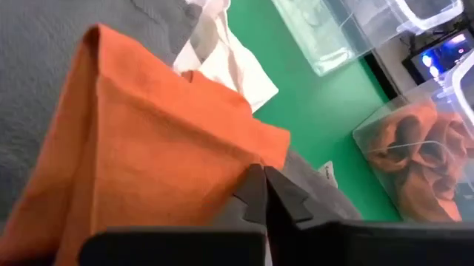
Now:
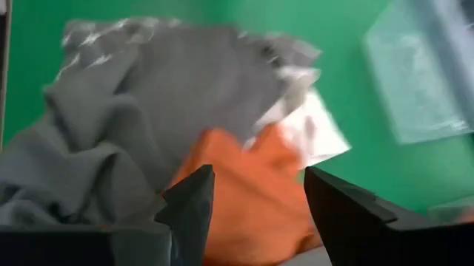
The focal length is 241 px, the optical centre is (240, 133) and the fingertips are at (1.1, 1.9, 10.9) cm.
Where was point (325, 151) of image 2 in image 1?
[258, 97]
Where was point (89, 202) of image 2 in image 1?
out of view
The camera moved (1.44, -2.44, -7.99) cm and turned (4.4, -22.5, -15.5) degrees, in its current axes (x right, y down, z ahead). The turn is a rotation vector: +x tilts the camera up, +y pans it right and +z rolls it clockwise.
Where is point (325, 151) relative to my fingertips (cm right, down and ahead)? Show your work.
Same point in image 1: (258, 97)
Lens distortion: small
With the camera's turn undone = (258, 97) rotated by (-4.4, 22.5, 15.5) degrees = (368, 133)
Parallax in x = 368 - 325 = 43 px
Pixels from centre = 368 - 240 = 128 px
Depth = (focal length × move right - pixels from centre × move ahead) / parallax = (241 × 1.44 - 128 × (-7.99)) / 43 = (347.04 - (-1022.72)) / 43 = 1369.76 / 43 = 31.9 cm
Right of the camera ≈ 11.4 cm
Down from the camera ≈ 2.3 cm
Offset = (right, down, depth) - fingertips = (11.4, 2.3, 31.9) - (1.1, 1.9, 10.9) = (10.3, 0.4, 21.0) cm
Between the fingers? no
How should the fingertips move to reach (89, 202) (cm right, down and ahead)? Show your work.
Same point in image 1: out of view, so can't triangulate
Depth ≈ 17.6 cm
Right of the camera ≈ -11.2 cm
Down from the camera ≈ 5.1 cm
Offset = (right, down, depth) - fingertips = (-11.2, 5.1, 17.6) - (1.1, 1.9, 10.9) = (-12.3, 3.2, 6.7) cm
Between the fingers? no
